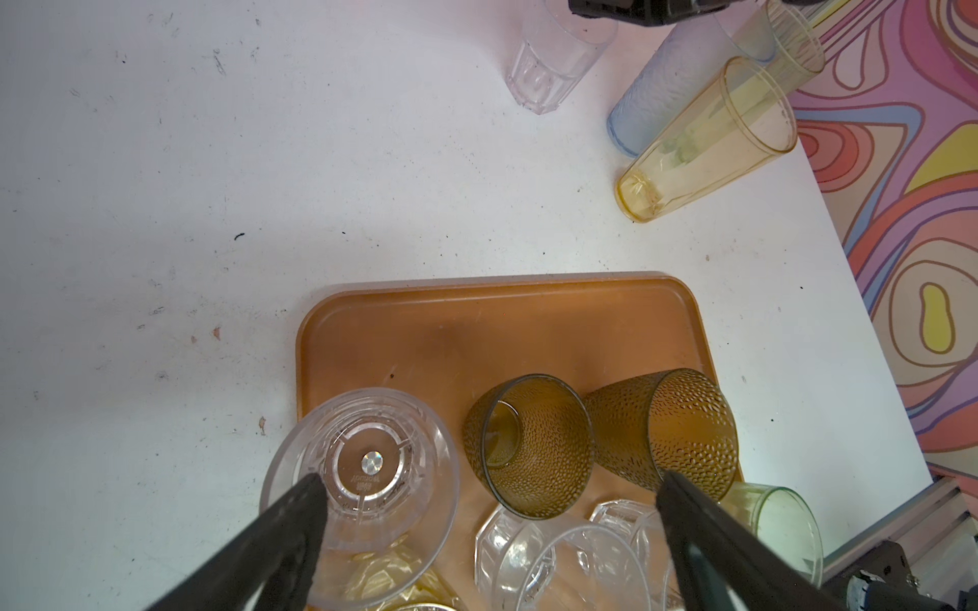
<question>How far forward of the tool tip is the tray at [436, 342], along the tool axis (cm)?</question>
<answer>approx. 16.6cm</answer>
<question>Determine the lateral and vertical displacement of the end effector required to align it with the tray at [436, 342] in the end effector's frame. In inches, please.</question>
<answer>left by 1.6in, down by 2.4in</answer>
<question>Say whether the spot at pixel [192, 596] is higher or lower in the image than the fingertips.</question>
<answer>lower</answer>
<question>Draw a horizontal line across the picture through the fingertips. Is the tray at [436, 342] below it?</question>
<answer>no</answer>
